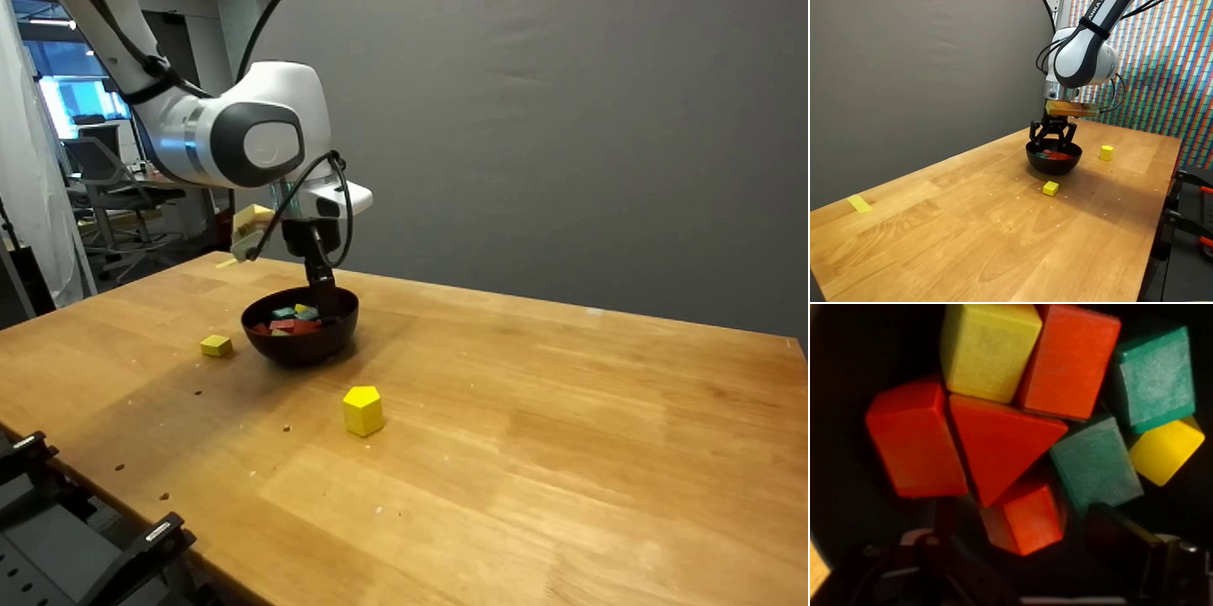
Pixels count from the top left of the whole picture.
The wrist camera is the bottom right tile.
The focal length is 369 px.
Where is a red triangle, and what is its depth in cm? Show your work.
Location: (1002, 442)
Edges: (955, 394), (1028, 468)
Span in the image = √((1028 - 955)² + (468 - 394)²) = 104 px
Physical span ≈ 3.9 cm
Depth = focal length × physical span / span in the image = 369 × 3.9 / 104 = 13.8 cm
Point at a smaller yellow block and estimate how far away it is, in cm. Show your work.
Location: (1166, 450)
Edges: (1149, 430), (1184, 463)
Span in the image = √((1184 - 1149)² + (463 - 430)²) = 48 px
Physical span ≈ 1.9 cm
Depth = focal length × physical span / span in the image = 369 × 1.9 / 48 = 14.6 cm
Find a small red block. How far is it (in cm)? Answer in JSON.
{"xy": [1032, 520], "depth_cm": 15.1}
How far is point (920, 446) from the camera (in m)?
0.136
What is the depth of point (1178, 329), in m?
0.129
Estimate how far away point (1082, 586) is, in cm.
16.0
